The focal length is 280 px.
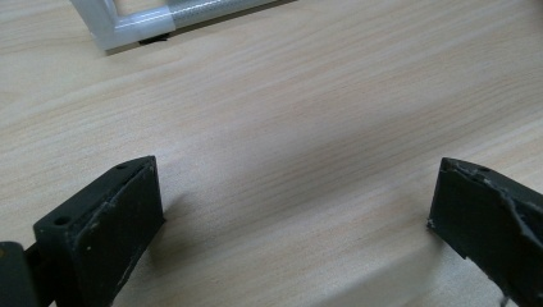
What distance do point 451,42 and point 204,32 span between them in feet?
0.42

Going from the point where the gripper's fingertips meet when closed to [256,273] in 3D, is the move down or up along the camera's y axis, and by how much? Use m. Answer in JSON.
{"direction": "down", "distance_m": 0.034}

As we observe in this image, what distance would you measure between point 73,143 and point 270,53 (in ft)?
0.32

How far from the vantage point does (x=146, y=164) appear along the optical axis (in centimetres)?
8.2

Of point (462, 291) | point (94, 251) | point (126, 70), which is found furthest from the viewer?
point (126, 70)

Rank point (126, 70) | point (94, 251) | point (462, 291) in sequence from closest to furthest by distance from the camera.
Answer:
point (94, 251) → point (462, 291) → point (126, 70)

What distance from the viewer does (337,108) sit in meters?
0.12

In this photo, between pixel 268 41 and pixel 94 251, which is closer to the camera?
pixel 94 251

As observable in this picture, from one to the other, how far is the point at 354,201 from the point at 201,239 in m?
0.06

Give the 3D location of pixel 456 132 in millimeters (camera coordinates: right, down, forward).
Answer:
(80, -9, 120)

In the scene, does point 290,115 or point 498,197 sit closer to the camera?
point 498,197

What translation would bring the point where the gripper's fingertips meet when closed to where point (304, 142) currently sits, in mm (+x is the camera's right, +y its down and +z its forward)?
(4, -12, 3)

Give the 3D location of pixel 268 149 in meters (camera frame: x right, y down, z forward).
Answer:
(-0.001, -0.002, 0.115)

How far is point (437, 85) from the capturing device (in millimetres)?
130

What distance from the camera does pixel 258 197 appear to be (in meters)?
0.11

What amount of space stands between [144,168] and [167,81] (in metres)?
0.06

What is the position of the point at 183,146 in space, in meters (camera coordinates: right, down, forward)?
(-0.037, -0.003, 0.116)

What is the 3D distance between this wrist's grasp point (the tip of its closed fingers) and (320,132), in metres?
0.02

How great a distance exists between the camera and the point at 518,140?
118 millimetres

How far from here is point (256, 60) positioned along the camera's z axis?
13.5 centimetres

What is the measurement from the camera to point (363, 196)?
10.7cm

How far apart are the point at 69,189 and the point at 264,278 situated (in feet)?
0.27

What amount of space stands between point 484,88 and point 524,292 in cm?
10.2

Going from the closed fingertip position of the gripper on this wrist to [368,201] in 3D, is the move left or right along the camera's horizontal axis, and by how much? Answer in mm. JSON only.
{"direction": "right", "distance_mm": 27}

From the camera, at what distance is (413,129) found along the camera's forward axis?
120 mm

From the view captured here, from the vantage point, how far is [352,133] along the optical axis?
11.9 cm
